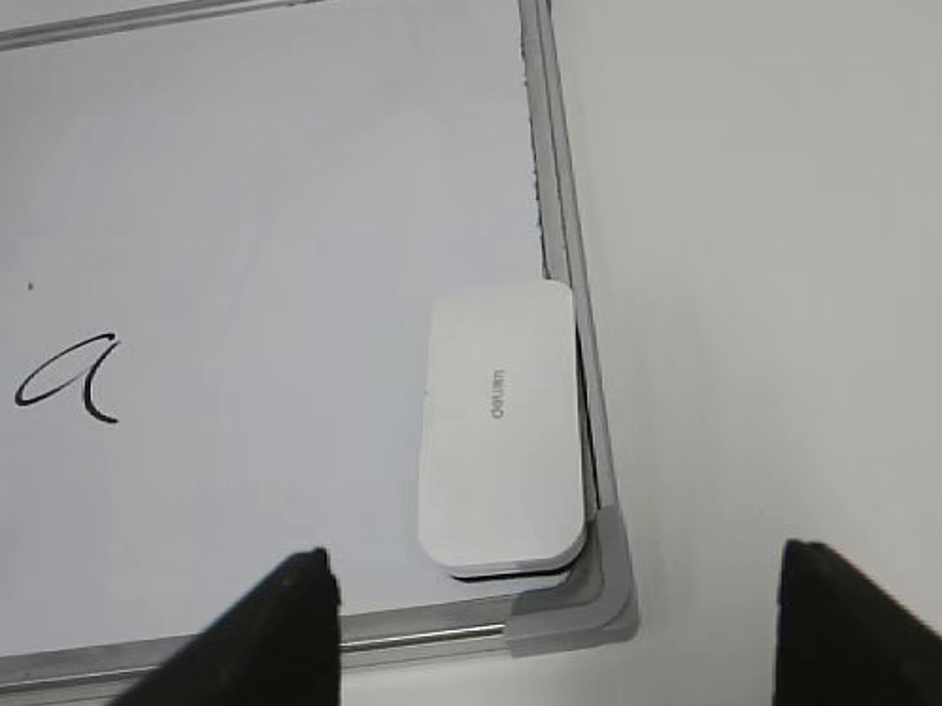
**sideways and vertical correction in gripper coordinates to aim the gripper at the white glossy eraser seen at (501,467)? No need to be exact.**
Left by 2 cm; down by 10 cm.

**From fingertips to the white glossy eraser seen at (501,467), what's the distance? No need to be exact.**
25 cm.

